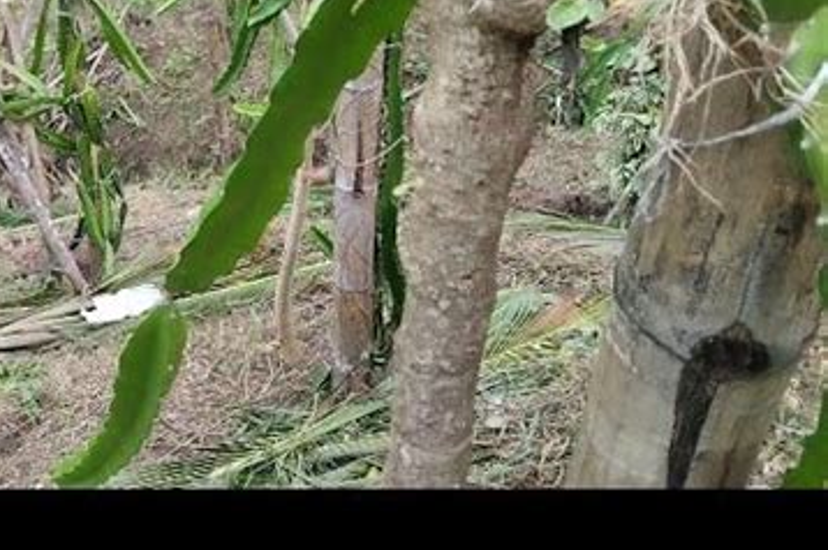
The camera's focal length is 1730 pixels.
Q1. Where along the depth axis is the fallen frond on ground at (361, 424), counting from the camera?
A1. Close to 3.41 m.

Q2. Depth of the mottled tree bark at (470, 160) from the viewer?
A2. Estimated at 1.68 m.

